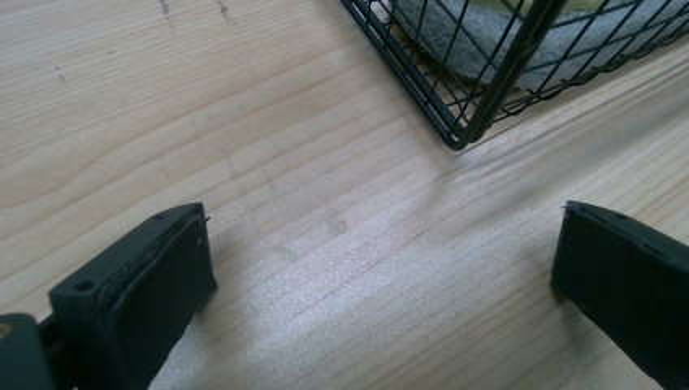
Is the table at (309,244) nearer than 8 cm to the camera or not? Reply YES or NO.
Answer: NO
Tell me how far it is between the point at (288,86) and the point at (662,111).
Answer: 13 cm
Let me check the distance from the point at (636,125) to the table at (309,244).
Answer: 12 cm
